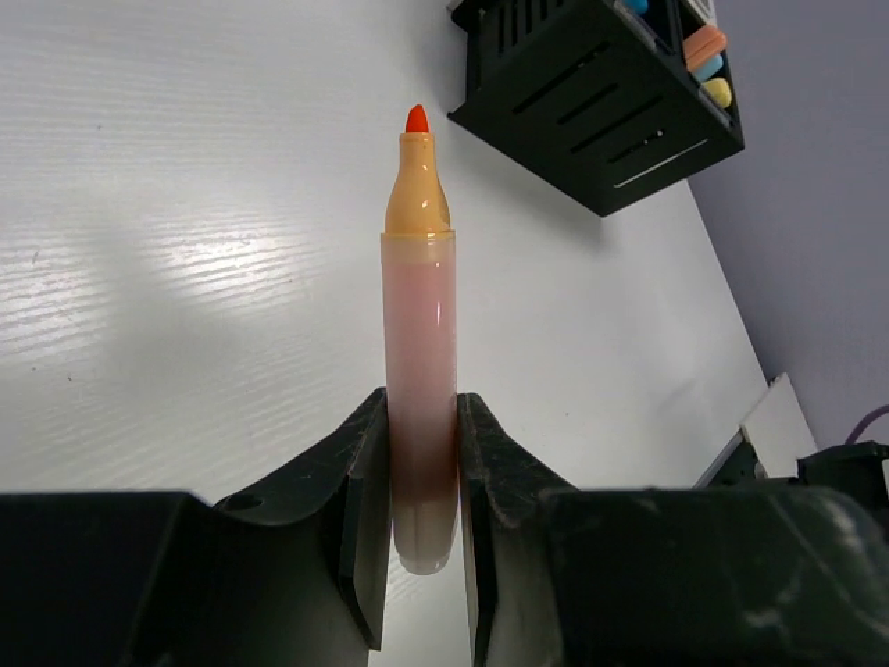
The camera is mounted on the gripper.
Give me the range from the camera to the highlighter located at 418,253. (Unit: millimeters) It's about 113 mm away.
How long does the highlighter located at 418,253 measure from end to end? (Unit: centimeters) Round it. close to 11 cm
